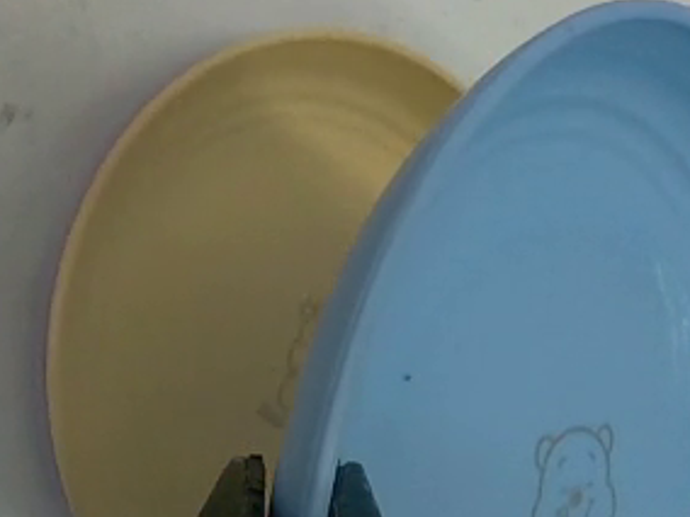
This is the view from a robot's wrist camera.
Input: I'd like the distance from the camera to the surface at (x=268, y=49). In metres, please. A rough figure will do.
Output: 0.27m.
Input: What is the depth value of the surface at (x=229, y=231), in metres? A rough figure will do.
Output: 0.28m.
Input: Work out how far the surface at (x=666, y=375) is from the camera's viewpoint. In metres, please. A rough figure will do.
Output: 0.22m.
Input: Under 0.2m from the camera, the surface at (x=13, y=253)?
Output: Nope.
